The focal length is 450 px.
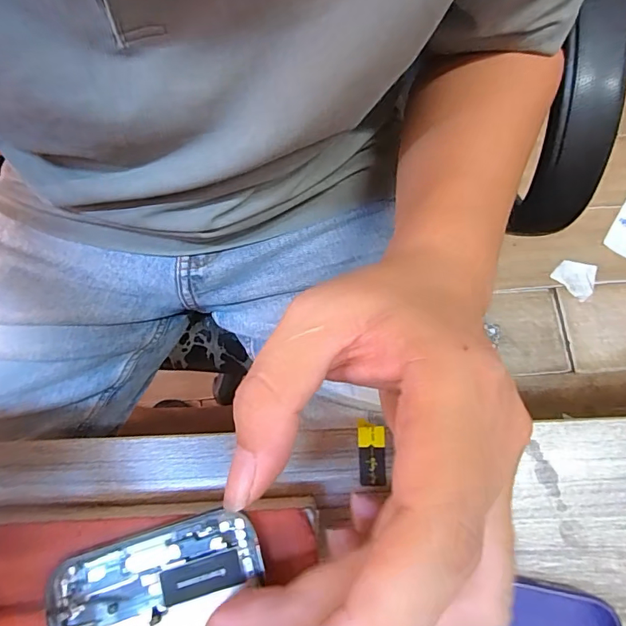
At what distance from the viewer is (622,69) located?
363 millimetres

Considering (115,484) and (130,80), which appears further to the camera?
(130,80)

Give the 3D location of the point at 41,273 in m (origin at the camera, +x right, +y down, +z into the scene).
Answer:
(-0.234, -0.034, 0.384)

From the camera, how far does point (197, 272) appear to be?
1.259 ft

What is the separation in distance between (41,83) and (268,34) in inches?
4.70

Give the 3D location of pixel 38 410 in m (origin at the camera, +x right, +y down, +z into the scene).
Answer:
(-0.250, 0.088, 0.406)

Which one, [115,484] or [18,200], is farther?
[18,200]

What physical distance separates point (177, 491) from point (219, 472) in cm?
2.0

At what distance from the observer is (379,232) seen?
38.4 cm

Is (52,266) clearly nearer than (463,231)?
No

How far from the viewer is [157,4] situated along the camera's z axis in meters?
0.207

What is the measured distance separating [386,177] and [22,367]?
361 mm

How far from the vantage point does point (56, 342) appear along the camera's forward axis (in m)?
0.396

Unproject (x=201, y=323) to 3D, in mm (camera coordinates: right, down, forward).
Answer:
(-125, 12, 502)

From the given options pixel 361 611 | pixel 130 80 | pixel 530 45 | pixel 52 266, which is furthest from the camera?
pixel 52 266

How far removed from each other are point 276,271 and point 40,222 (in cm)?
20.6

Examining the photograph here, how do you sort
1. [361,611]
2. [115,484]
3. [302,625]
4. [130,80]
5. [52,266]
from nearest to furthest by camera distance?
1. [361,611]
2. [302,625]
3. [115,484]
4. [130,80]
5. [52,266]

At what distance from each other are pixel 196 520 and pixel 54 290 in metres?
0.315

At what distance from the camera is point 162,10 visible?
0.210 metres

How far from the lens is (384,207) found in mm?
393

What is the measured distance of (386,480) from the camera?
0.647ft

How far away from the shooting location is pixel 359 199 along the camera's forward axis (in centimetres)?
38.2

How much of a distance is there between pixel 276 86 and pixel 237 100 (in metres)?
0.026
